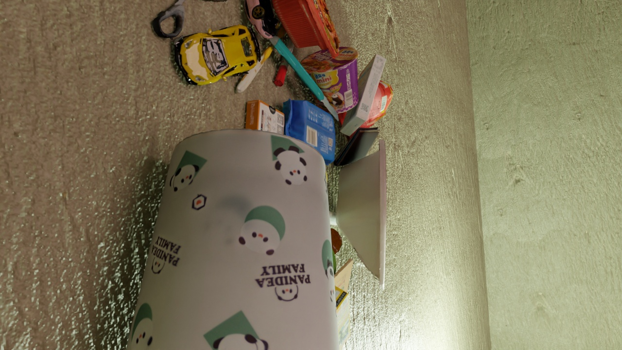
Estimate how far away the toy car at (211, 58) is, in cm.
61.4
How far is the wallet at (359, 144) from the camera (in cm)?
97.1
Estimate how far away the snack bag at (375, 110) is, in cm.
101.4
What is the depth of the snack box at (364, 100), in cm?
91.5
